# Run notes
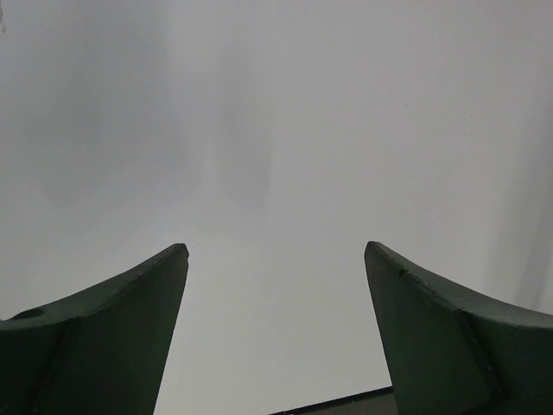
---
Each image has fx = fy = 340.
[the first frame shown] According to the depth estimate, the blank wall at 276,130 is 10 in from the camera.
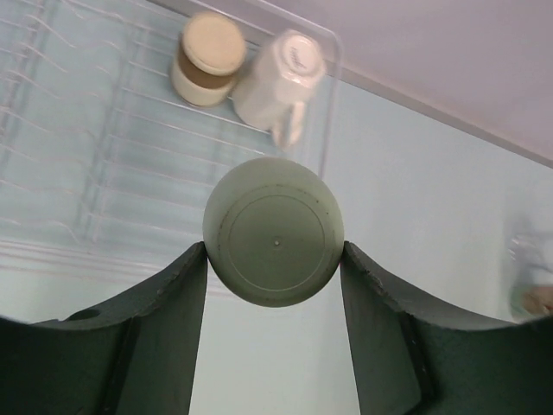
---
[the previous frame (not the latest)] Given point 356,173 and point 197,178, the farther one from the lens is point 356,173.
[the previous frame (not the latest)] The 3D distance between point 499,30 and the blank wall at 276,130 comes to 10 in.
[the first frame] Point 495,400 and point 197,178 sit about 8 in from each other.
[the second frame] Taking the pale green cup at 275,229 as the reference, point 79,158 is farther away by 10 in.
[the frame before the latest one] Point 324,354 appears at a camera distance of 13 in.
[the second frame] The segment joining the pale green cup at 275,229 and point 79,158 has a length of 13 in.
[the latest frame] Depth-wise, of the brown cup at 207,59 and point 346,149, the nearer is the brown cup at 207,59.
